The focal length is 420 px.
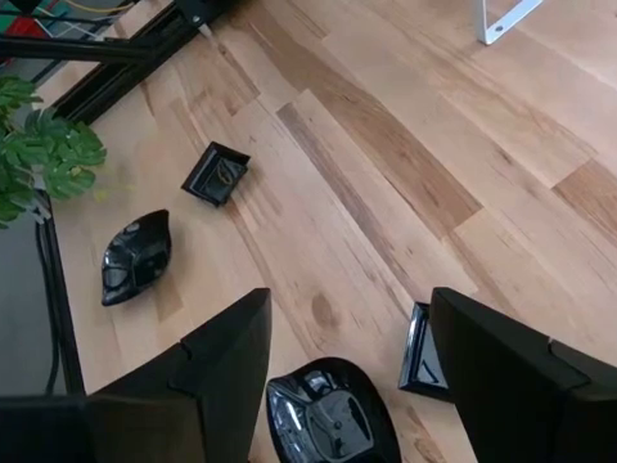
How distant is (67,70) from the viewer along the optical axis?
69.7cm

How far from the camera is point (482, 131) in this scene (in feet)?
1.14

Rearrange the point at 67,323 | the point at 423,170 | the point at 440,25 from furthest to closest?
the point at 67,323 → the point at 440,25 → the point at 423,170

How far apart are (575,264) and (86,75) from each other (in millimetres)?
667

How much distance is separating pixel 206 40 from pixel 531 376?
604mm

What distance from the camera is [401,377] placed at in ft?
0.95

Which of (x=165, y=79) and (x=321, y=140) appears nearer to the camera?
(x=321, y=140)

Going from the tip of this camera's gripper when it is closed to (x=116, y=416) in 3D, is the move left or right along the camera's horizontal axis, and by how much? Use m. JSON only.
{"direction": "left", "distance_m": 0.031}

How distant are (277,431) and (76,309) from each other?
0.30 meters

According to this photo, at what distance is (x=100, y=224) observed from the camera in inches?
19.98

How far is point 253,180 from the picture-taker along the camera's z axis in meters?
0.43

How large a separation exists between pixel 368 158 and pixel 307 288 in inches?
5.19

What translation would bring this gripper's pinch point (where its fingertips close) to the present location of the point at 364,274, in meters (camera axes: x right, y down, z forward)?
(0.033, 0.017, 0.234)

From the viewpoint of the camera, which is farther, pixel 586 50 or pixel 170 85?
pixel 170 85

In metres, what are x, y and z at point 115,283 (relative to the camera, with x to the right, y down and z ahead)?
(-0.194, 0.052, 0.420)

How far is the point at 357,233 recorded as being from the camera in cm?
36.0

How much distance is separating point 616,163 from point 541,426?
0.31 meters

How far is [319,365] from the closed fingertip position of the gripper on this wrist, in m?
0.21

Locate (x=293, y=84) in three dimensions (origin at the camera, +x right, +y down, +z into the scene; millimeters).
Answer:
(-16, -165, 465)

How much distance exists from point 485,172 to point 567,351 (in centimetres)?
29.1

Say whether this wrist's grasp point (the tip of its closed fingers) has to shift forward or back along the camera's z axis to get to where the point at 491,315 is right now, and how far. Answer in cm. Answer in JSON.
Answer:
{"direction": "back", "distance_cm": 2.4}

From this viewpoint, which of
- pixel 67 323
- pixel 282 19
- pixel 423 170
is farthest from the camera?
pixel 282 19

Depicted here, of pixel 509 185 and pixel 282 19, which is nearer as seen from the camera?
pixel 509 185

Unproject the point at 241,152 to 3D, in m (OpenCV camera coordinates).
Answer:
(-0.074, -0.086, 0.457)

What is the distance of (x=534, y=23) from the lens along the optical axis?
1.206 feet

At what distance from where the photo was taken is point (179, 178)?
0.48 meters

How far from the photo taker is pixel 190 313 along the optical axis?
0.40 meters
